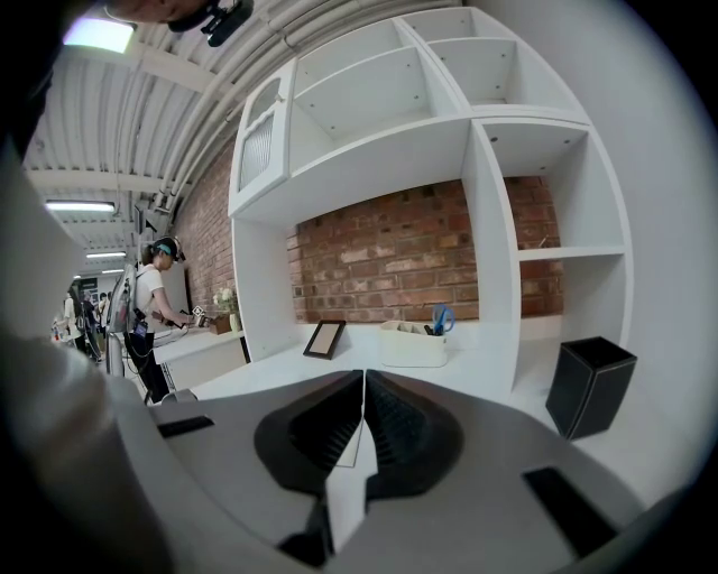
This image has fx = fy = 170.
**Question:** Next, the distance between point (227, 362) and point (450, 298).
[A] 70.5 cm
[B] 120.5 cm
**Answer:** B

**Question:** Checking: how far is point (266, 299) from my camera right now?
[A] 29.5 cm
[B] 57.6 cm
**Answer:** B

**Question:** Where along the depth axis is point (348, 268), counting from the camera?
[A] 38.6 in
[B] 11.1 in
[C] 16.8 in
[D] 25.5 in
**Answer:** D

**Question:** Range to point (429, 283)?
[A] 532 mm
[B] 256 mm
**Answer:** A

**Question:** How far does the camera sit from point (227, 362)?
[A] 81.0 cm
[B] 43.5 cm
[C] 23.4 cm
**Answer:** A

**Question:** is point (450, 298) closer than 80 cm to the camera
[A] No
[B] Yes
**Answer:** B

